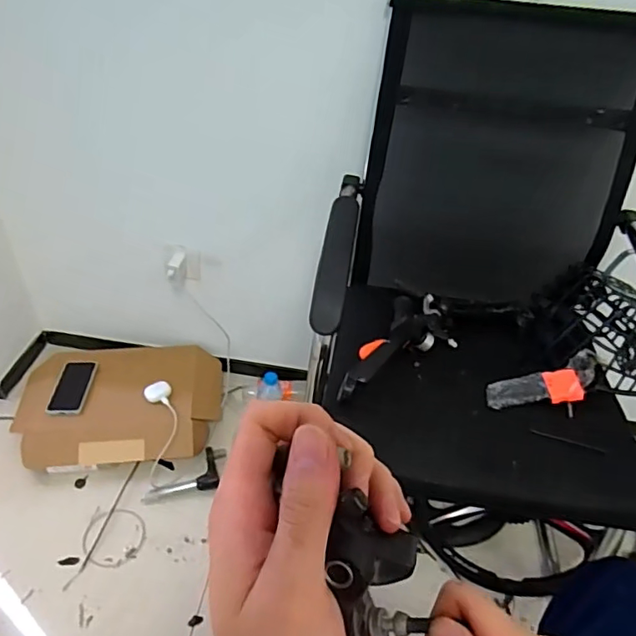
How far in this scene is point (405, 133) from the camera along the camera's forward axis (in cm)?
93.7

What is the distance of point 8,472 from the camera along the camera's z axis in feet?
3.80

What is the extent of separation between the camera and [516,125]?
93.0cm

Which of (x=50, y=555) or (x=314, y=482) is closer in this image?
(x=314, y=482)

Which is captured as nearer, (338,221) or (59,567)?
(338,221)

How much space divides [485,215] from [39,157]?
98.2 centimetres

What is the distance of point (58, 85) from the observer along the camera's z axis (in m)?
1.18

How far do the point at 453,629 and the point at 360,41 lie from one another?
115.1 centimetres

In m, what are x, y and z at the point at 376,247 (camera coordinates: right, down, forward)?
(0.111, -0.135, 1.035)

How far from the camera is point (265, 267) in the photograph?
129.1cm

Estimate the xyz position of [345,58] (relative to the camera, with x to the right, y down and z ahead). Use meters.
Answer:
(0.059, -0.549, 1.143)

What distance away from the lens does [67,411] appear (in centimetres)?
121.6

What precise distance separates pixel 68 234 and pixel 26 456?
0.53 metres

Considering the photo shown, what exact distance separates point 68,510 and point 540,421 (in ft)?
3.09

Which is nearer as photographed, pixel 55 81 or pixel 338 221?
pixel 338 221

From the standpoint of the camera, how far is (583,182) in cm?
95.2

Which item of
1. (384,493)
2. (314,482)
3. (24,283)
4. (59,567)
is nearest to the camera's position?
(314,482)

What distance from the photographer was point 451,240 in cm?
104.1

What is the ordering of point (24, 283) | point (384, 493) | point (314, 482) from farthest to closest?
point (24, 283) → point (384, 493) → point (314, 482)

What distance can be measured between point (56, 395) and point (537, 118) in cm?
115.2

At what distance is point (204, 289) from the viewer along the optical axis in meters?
1.30

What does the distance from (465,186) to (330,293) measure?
417 mm

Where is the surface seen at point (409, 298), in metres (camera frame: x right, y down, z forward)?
(0.170, -0.036, 1.002)
